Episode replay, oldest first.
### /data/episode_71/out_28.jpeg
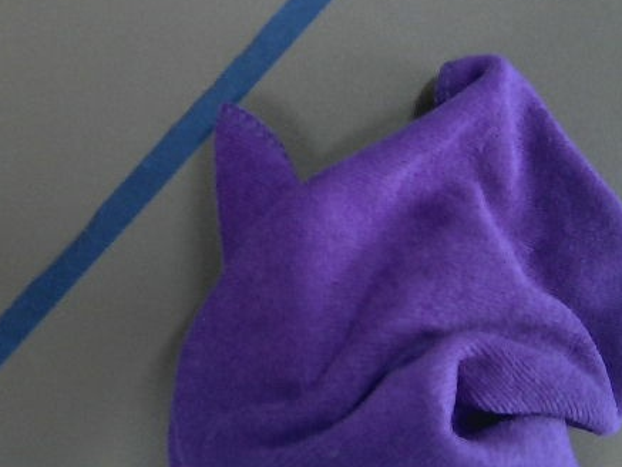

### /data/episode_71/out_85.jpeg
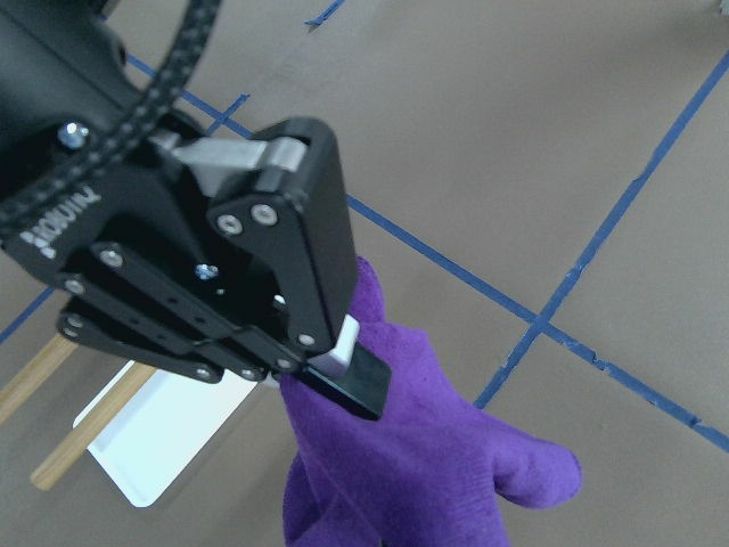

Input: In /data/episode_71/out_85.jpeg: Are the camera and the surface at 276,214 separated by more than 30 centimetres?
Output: no
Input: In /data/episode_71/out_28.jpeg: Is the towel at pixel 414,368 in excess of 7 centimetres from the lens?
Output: yes
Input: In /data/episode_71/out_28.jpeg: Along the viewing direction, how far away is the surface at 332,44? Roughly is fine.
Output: 21 centimetres, roughly.
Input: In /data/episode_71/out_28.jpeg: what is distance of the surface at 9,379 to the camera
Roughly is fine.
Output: I'd estimate 20 centimetres.
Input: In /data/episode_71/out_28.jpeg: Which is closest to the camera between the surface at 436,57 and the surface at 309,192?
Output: The surface at 309,192, I think.
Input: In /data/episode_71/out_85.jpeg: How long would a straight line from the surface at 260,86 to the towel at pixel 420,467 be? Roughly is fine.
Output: The distance is about 54 centimetres.
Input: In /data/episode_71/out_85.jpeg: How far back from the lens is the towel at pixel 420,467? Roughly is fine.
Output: That's 15 centimetres.
